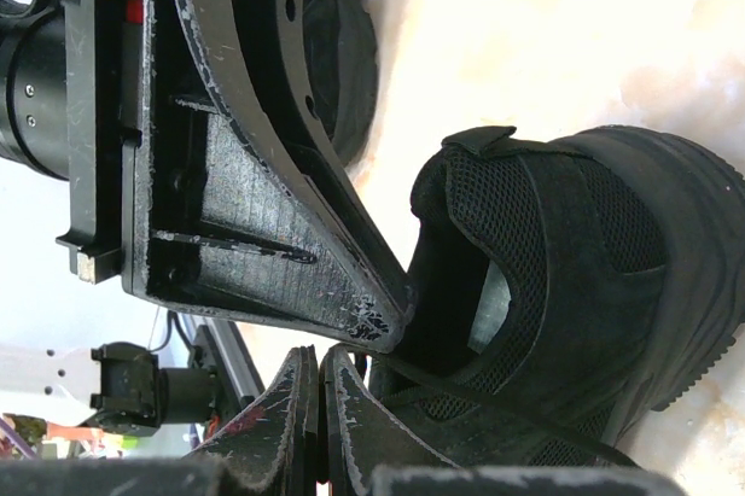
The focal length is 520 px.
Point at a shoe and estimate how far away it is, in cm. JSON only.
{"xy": [589, 268], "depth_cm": 15.2}
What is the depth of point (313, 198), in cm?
15.0
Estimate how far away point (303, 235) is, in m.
0.150
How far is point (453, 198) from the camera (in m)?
0.151
